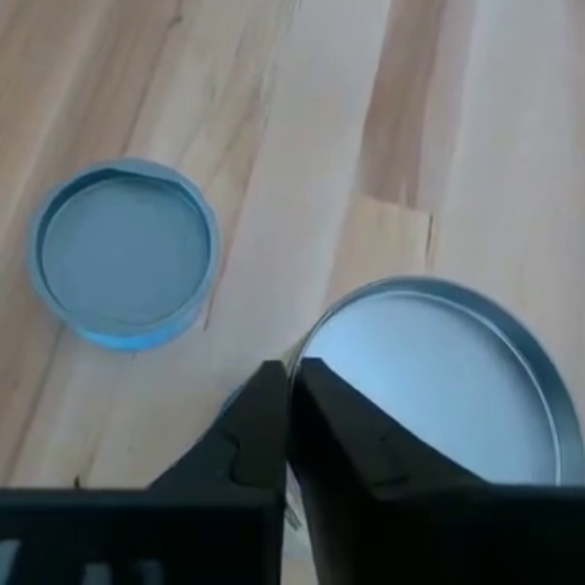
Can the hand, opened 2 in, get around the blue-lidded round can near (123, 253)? No
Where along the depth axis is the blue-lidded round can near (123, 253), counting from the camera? Looks like 7.4 in.
